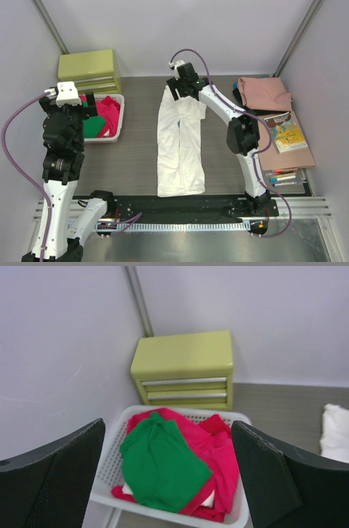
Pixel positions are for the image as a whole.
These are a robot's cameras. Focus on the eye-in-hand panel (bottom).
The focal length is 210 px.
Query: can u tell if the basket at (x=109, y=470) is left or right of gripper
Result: left
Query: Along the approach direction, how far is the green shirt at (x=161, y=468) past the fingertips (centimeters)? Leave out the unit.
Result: 9.9
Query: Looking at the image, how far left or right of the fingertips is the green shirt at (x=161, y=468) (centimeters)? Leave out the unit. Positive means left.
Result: +2.6
